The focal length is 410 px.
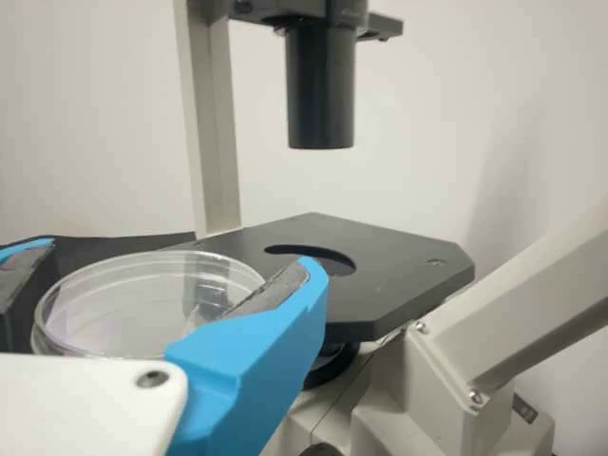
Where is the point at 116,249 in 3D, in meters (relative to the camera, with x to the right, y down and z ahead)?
(-0.425, 0.050, 0.939)

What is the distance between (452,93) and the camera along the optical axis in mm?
423

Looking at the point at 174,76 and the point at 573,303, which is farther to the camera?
the point at 174,76

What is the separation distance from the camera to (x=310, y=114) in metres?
0.255

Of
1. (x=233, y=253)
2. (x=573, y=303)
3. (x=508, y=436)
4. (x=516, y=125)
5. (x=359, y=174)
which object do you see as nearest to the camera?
(x=573, y=303)

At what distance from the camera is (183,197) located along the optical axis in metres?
1.057

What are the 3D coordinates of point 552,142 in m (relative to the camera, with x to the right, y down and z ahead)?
(0.219, -0.075, 0.371)

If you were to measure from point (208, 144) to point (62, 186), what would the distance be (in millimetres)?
802

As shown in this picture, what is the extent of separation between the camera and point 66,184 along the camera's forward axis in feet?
3.295

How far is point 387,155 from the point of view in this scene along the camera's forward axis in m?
0.484

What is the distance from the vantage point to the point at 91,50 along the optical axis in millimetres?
939

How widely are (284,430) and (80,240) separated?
2.926 ft

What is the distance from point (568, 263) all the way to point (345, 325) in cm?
10.1

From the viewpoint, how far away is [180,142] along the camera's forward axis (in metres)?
1.021

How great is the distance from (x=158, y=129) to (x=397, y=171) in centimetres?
72.1

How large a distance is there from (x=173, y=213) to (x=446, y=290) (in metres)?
0.918

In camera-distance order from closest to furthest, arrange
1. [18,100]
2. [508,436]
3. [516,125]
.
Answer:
[508,436] < [516,125] < [18,100]

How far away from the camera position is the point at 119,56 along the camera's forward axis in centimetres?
95.1

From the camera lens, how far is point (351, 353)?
0.292 metres

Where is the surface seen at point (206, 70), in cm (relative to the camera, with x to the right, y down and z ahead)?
(-8.4, -13.5, 35.8)

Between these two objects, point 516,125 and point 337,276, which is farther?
point 516,125

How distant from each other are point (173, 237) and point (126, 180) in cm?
17.7

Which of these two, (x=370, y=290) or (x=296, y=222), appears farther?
(x=296, y=222)
